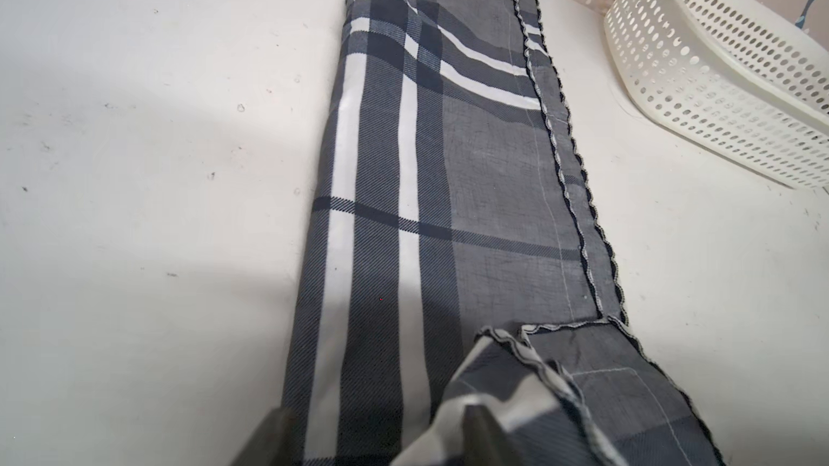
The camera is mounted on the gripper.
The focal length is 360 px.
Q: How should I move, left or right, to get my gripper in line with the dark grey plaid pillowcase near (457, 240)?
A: right
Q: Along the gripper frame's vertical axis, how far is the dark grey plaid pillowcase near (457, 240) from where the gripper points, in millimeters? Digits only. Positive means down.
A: 20
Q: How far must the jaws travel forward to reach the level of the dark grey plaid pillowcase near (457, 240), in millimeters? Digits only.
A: 121
